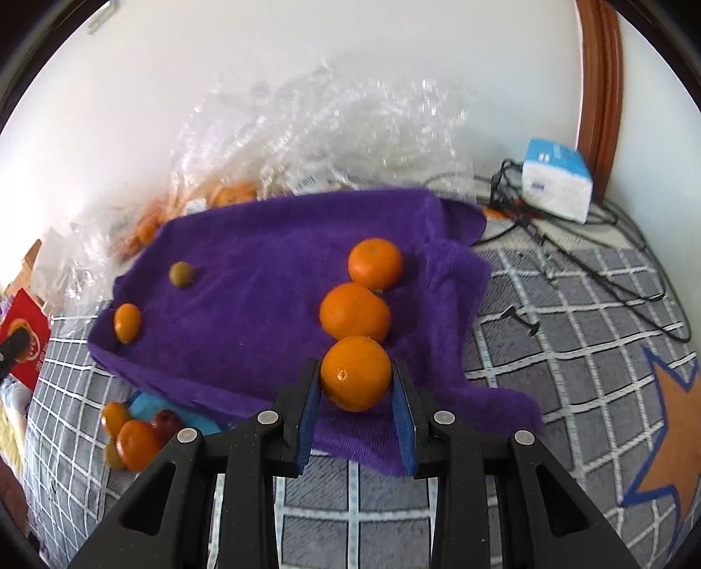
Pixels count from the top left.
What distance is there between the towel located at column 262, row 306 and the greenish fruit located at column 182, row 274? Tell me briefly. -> About 10.7 cm apart.
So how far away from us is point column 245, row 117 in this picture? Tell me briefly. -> Roughly 28.1 cm from the viewpoint.
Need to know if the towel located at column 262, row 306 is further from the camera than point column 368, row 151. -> Nope
